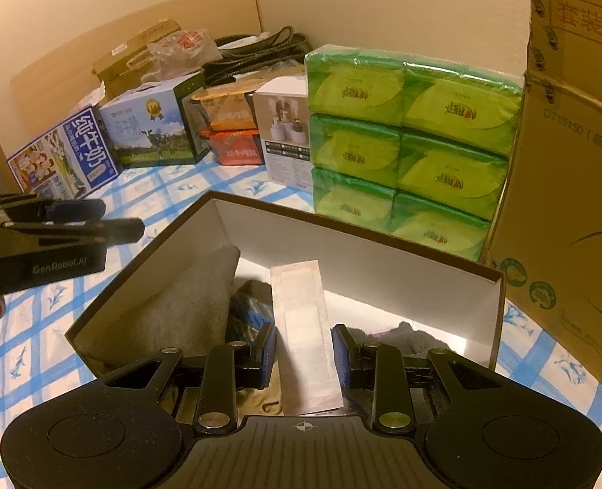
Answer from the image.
the flat white packet at [303, 335] depth: 14.2 centimeters.
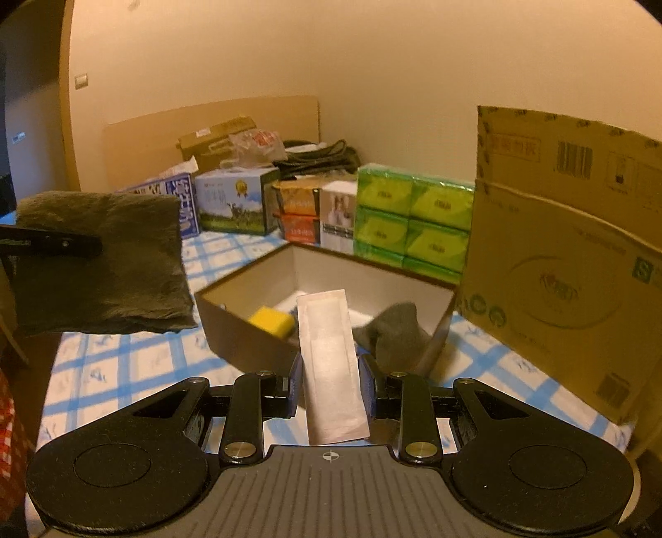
the yellow sponge at [271, 320] depth: 50.5 centimeters.
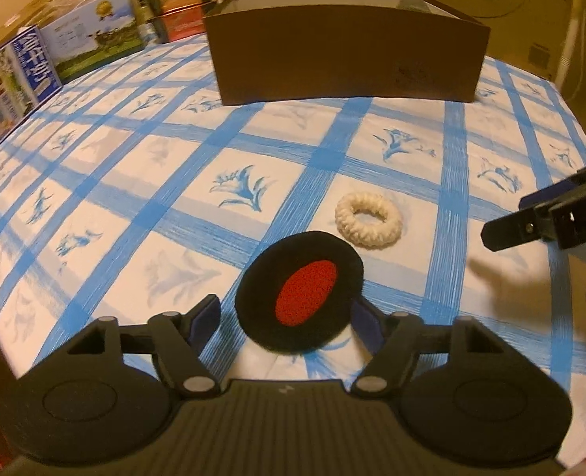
pixel [459, 257] depth: 19.1 centimeters.
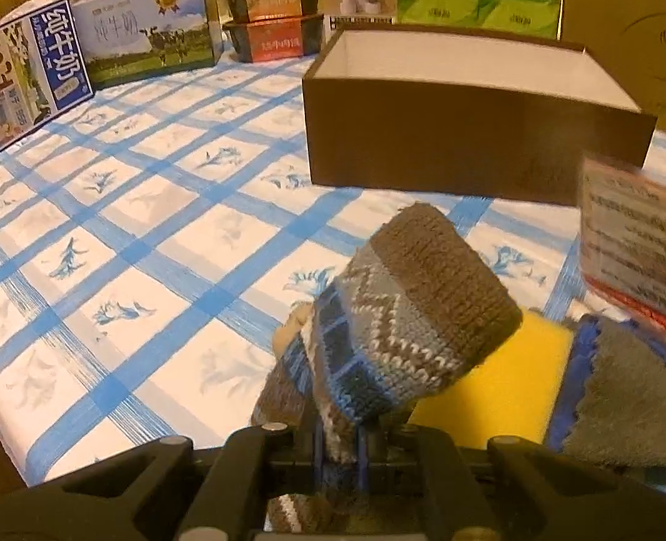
the yellow sponge at [487, 388] depth: 22.8 centimeters.
